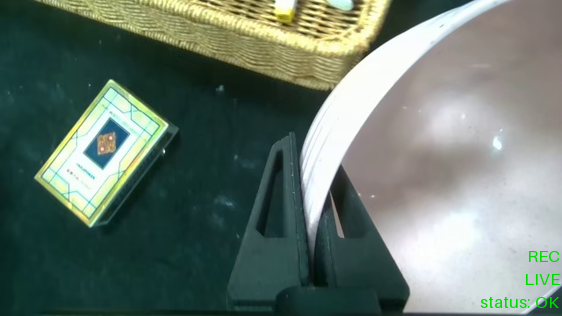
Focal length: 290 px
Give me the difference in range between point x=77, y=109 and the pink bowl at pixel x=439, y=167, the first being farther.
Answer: 0.071 m
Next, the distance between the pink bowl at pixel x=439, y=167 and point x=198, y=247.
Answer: 0.177 m
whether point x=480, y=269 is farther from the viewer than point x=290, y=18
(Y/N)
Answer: N
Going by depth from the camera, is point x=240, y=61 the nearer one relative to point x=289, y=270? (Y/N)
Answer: N
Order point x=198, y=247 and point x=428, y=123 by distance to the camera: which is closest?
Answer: point x=428, y=123
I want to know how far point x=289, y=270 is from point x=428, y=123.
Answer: 0.127 m
